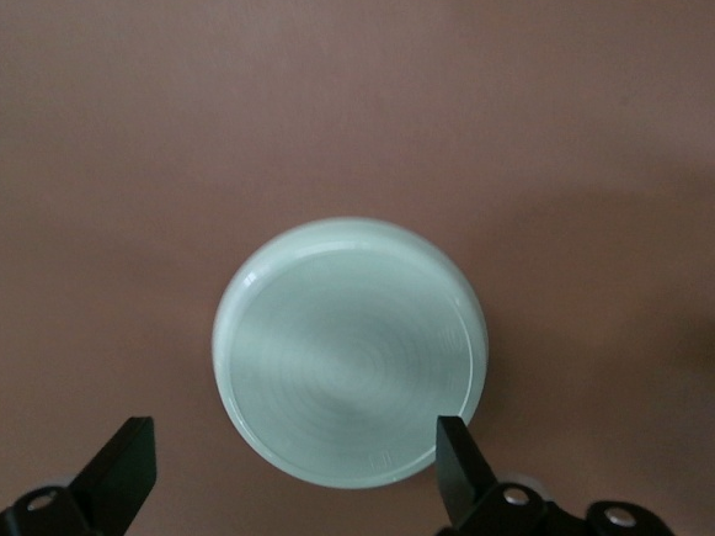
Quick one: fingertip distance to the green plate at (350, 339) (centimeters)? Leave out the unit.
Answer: 12.8
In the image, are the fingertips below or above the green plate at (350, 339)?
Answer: below
